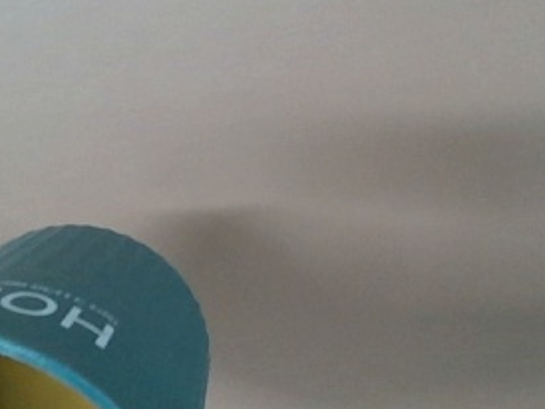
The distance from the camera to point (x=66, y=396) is 21 cm.
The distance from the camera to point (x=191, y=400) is 16 cm.
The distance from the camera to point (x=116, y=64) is 29 cm.
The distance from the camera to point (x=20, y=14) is 29 cm.
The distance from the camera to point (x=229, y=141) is 30 cm.
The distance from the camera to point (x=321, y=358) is 32 cm.
